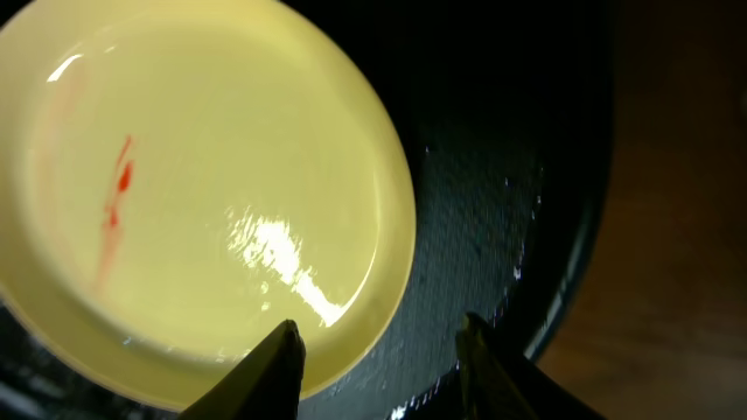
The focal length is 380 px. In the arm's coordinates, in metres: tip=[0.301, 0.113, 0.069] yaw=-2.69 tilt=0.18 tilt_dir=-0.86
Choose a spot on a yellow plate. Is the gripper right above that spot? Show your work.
Yellow plate: pixel (208, 214)
Where the gripper would land: (378, 246)
Gap right in the picture ≈ -0.075 m
Gap up in the picture ≈ 0.013 m
Picture right, in the arm's axes = (cos(yaw), sin(yaw)) = (cos(-2.69), sin(-2.69)) = (-0.900, -0.436)
Picture up, in the arm's axes = (-sin(yaw), cos(yaw)) = (0.436, -0.900)
Move = gap right × picture right + gap up × picture up = -0.075 × (-0.900, -0.436) + 0.013 × (0.436, -0.900) = (0.073, 0.021) m
Target = tip + move = (0.301, 0.113) + (0.073, 0.021) = (0.374, 0.134) m
Length of the move = √(0.073² + 0.021²) = 0.076 m
Lined up (within 0.02 m)? 0.076 ≥ 0.02, so no
